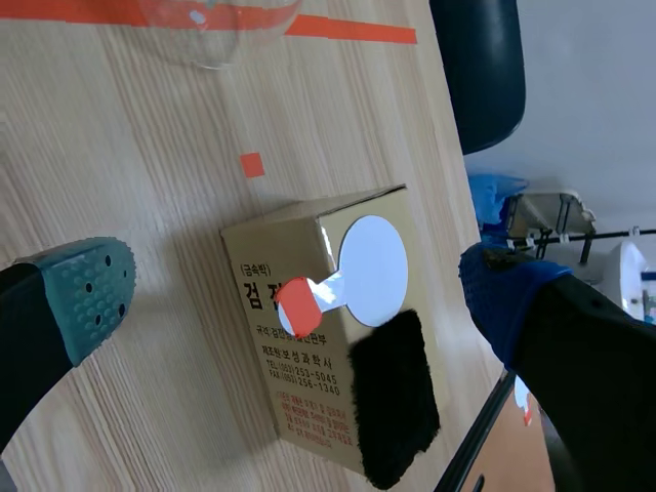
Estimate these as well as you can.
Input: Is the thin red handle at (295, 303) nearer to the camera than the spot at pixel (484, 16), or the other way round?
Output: The thin red handle at (295, 303)
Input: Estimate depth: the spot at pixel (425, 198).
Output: 511 millimeters
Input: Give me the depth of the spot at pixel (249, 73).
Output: 324 millimeters
